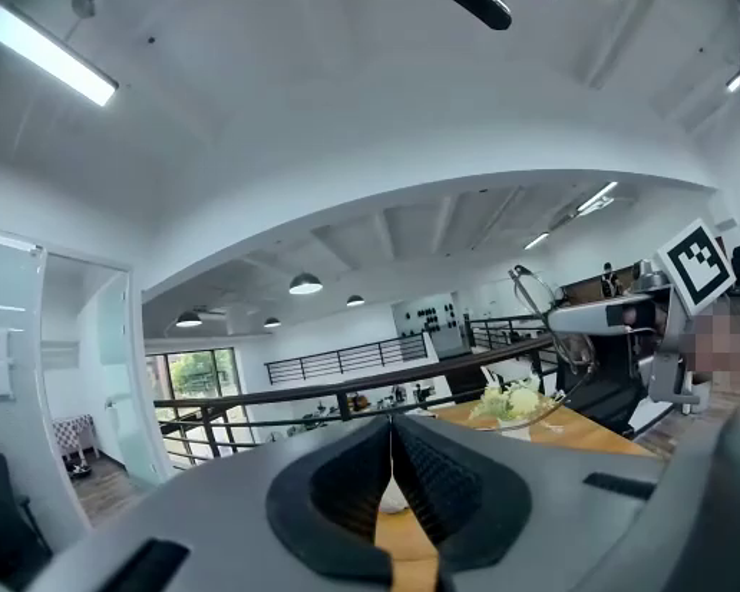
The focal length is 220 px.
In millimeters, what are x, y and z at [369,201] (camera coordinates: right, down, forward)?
(-9, -671, 1476)

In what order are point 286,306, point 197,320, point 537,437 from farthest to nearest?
point 286,306
point 197,320
point 537,437

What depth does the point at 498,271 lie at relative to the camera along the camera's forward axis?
22.611 ft

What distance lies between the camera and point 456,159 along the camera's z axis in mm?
1346

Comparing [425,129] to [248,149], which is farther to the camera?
[248,149]

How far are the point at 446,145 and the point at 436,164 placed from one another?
20.3 cm

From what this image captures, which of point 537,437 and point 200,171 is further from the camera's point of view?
point 200,171

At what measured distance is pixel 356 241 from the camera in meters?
5.449

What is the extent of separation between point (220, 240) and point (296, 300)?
228.99 inches

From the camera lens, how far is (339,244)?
17.594 ft

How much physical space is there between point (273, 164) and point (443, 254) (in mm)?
6425

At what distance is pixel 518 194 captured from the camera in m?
3.977

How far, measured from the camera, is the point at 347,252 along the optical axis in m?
5.971

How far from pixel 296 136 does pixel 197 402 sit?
253.0cm

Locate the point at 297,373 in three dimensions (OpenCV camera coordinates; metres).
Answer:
(-2.689, 2.815, 7.462)

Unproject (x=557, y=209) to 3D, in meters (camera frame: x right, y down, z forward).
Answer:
(5.129, -2.512, 4.642)

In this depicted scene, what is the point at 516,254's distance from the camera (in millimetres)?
6823

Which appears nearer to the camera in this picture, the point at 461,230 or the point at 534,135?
the point at 534,135

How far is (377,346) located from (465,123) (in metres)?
6.611

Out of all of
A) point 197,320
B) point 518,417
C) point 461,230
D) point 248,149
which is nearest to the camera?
point 518,417

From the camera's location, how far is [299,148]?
1617 millimetres

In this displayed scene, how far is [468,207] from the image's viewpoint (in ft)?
14.864

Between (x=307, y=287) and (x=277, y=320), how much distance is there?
13.377 feet
